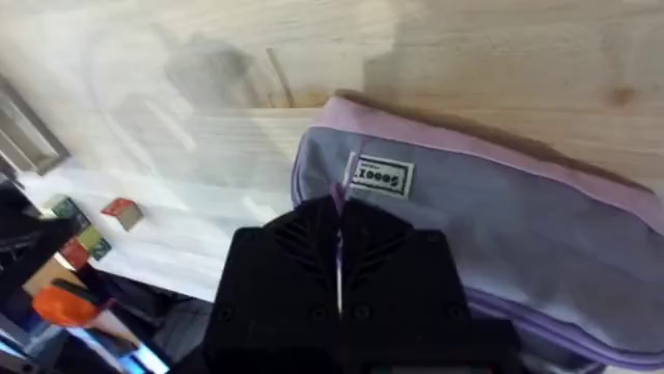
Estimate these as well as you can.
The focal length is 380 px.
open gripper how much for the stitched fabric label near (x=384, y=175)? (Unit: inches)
About 0.8 inches

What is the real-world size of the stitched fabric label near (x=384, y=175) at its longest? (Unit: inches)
About 1.6 inches

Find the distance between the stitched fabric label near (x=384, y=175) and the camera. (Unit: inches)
About 8.8 inches

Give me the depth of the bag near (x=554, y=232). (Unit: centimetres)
About 19.1 centimetres

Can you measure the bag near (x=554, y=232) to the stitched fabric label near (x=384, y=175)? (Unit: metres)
About 0.093 metres

